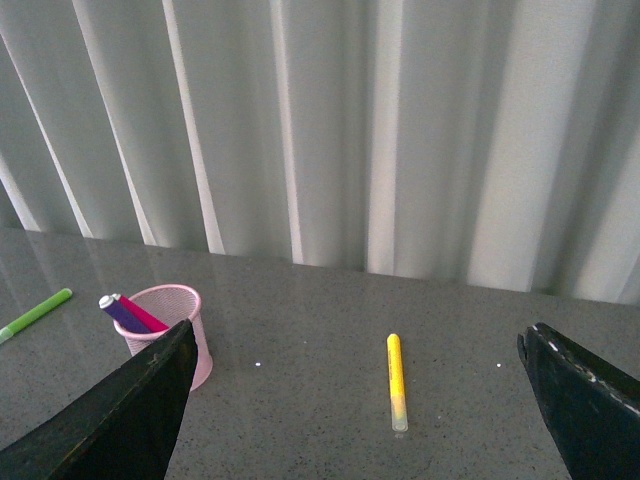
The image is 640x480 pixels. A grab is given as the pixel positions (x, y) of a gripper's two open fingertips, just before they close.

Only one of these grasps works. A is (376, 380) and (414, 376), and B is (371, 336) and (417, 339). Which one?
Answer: A

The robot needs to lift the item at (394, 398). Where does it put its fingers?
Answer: [[379, 376], [411, 378]]

